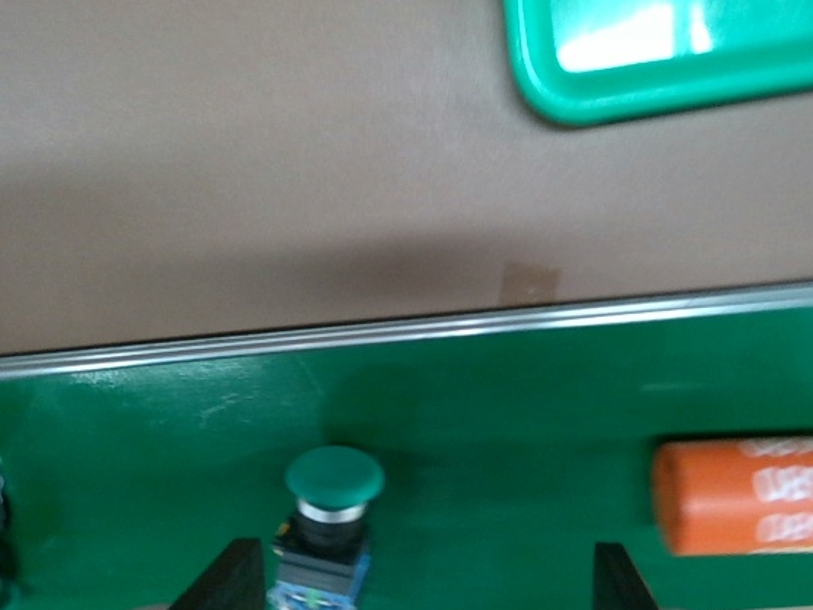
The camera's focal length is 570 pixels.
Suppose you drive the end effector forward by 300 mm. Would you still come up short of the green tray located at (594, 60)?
no

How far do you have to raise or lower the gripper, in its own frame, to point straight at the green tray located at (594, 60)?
179 mm up

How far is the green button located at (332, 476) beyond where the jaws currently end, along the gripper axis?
72 mm

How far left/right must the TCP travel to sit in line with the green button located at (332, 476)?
46 mm to the left

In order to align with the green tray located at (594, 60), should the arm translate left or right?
right

